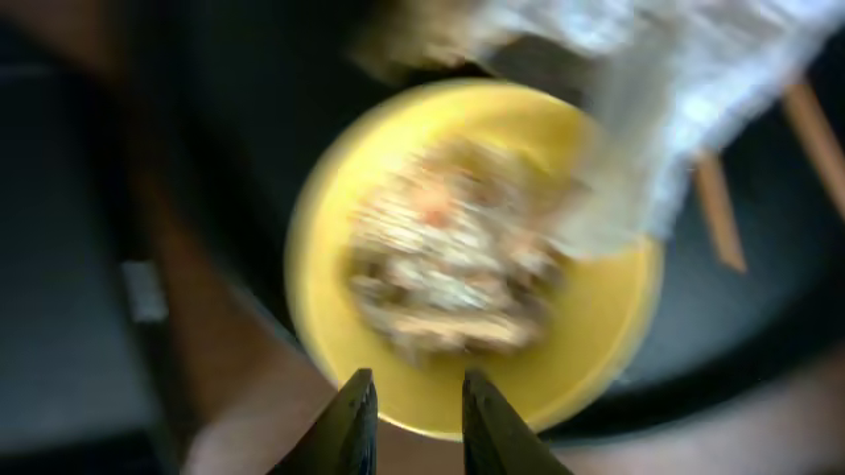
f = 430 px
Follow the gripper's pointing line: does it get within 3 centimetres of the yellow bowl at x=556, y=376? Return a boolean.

False

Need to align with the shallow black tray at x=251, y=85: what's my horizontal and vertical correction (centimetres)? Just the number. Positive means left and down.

6.6, -5.2

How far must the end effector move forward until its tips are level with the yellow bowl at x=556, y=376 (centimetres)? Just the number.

5.0

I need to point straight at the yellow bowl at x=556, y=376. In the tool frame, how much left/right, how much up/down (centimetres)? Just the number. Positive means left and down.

-5.0, 4.4

